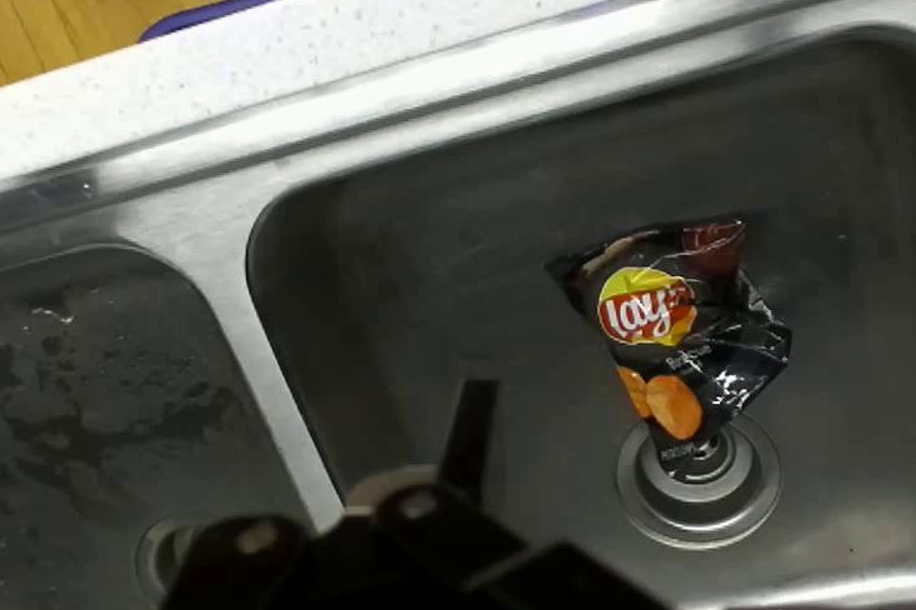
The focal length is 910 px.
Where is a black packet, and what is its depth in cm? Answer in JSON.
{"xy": [700, 333], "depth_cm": 53.9}
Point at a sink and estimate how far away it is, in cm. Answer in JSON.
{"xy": [869, 304], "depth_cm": 56.7}
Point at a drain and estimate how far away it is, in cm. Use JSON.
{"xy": [706, 518], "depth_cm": 65.2}
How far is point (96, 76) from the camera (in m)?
0.417
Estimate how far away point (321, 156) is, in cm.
42.7
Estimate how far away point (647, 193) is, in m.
0.552
